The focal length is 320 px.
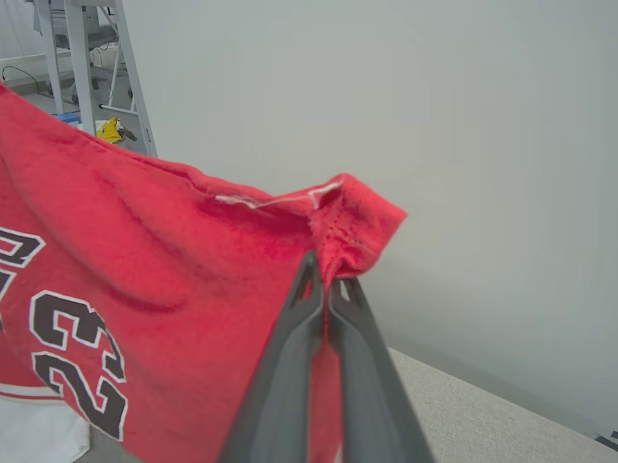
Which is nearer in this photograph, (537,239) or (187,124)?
(537,239)

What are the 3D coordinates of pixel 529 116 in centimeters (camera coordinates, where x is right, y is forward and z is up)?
(26.5, 36.9, 13.8)

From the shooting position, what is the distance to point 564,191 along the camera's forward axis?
1.272 feet

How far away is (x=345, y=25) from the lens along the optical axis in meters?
0.429

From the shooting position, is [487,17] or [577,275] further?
[577,275]

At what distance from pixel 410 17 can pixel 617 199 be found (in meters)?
0.336

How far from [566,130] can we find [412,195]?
0.683ft

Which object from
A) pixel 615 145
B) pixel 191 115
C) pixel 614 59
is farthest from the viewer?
pixel 191 115

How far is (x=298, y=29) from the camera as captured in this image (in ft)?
1.526

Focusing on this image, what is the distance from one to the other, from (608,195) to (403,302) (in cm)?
36.3

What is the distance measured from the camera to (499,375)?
586mm

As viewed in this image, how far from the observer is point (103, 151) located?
0.637 ft

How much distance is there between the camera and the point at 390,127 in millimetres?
464

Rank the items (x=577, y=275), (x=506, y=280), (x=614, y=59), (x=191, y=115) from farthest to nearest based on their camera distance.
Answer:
(x=191, y=115) → (x=506, y=280) → (x=577, y=275) → (x=614, y=59)

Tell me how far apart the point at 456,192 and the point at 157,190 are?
416mm

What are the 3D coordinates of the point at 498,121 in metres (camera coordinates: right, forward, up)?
(0.238, 0.389, 0.139)

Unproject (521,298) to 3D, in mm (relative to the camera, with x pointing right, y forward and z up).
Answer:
(337, 491, -107)

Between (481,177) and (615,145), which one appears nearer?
(615,145)

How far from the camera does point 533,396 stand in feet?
1.843

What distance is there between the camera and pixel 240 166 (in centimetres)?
68.2

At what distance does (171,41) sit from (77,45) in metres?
0.688

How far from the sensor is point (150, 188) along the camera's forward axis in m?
0.178

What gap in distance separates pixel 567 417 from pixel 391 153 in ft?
1.822
